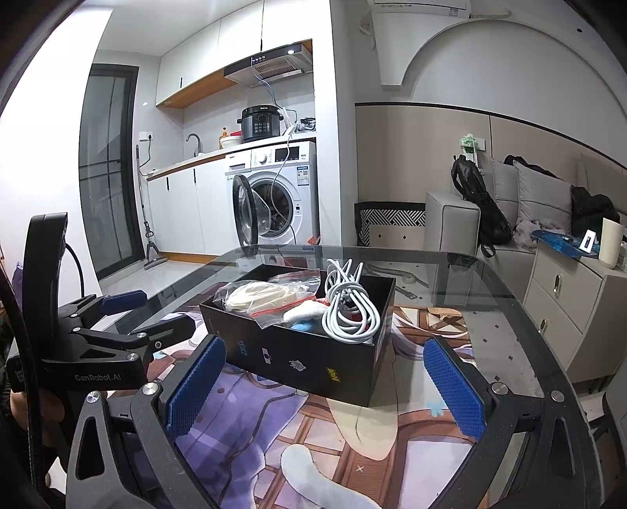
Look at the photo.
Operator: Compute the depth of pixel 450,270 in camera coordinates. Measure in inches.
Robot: 18.9 inches
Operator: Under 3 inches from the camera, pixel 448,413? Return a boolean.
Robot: false
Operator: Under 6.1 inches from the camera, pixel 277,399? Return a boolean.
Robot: false
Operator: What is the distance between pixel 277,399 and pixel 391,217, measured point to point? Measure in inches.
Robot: 67.2 inches
